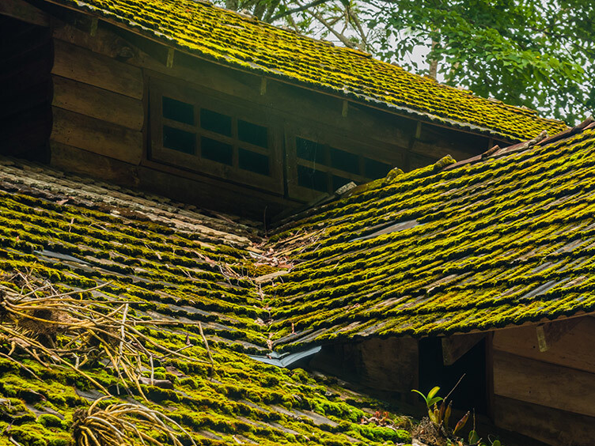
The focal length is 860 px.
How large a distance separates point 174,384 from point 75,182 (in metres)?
4.27

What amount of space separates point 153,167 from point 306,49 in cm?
340

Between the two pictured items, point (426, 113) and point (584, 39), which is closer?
point (426, 113)

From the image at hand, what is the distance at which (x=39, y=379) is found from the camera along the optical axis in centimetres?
455

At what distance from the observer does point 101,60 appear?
9.67m

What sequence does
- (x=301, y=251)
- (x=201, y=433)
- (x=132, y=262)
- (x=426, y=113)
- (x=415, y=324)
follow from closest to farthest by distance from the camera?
(x=201, y=433) < (x=415, y=324) < (x=132, y=262) < (x=301, y=251) < (x=426, y=113)

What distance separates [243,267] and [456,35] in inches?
555

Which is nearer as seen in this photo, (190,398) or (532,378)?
(190,398)

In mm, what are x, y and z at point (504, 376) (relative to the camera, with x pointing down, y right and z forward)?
(1111, 1492, 6254)

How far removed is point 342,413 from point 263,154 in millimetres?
5596

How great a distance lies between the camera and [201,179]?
33.5 feet

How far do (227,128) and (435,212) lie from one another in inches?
132

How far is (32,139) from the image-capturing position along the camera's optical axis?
943 centimetres

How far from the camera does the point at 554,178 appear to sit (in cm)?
785

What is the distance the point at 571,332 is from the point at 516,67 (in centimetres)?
1565

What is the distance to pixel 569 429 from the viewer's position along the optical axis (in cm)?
606

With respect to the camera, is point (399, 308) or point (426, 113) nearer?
point (399, 308)

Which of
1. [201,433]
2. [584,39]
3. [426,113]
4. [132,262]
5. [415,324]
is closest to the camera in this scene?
[201,433]

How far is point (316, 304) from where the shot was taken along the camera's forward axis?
7272mm

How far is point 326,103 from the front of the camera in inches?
442

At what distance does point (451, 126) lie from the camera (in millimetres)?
11514

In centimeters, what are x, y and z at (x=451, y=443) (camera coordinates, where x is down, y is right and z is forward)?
(144, 100, 564)

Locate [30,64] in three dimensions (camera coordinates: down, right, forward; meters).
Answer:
(-1.79, -3.01, 9.56)
